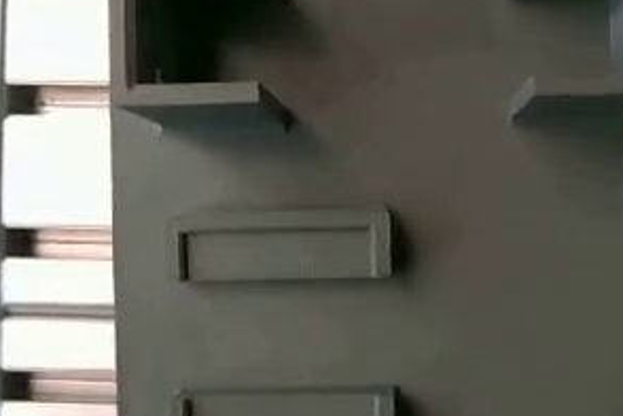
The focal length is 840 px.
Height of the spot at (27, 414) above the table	0 cm
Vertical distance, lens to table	23 cm
